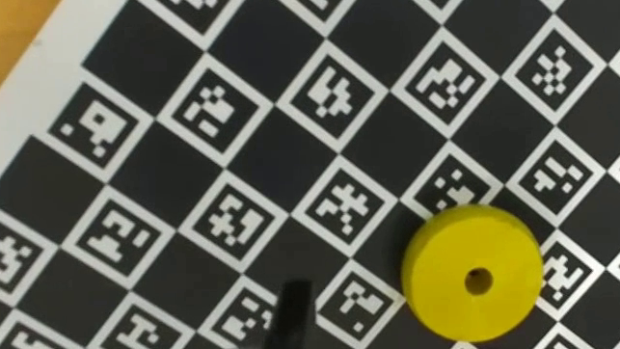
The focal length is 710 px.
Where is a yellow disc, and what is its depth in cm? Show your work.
Location: (471, 268)
Edge pixels: (402, 273), (542, 273)
Span in pixels = 542 - 402 = 140 px
Actual span ≈ 3.7 cm
Depth = focal length · actual span / span in pixels = 710 · 3.7 / 140 = 18.8 cm
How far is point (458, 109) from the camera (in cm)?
17.8
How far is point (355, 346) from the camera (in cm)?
19.4
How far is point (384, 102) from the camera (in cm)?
17.4
